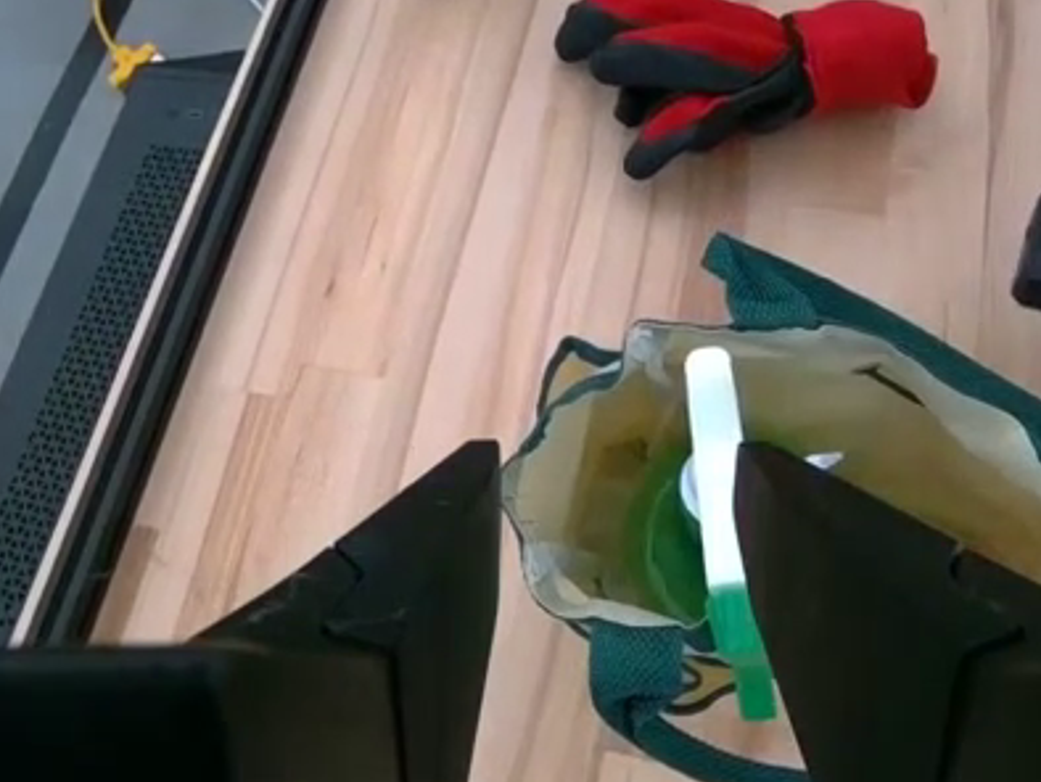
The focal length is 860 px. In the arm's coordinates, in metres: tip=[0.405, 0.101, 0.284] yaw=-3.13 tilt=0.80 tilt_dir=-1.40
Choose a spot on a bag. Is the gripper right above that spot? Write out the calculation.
Bag: pixel (860, 387)
Spot straight below the gripper: (668, 619)
Gap right in the image ≈ 0.059 m
Gap up in the image ≈ 0.064 m
Image right, in the arm's axes = (cos(yaw), sin(yaw)) = (cos(-3.13), sin(-3.13)) = (-1.000, -0.012)
Image up, in the arm's axes = (-sin(yaw), cos(yaw)) = (0.012, -1.000)
Move = gap right × image right + gap up × image up = 0.059 × (-1.000, -0.012) + 0.064 × (0.012, -1.000) = (-0.058, -0.065) m
New position = tip + move = (0.405, 0.101) + (-0.058, -0.065) = (0.347, 0.036) m
Length of the move = √((-0.058)² + (-0.065)²) = 0.087 m
Lined up (within 0.02 m)? 0.087 ≥ 0.02, so no
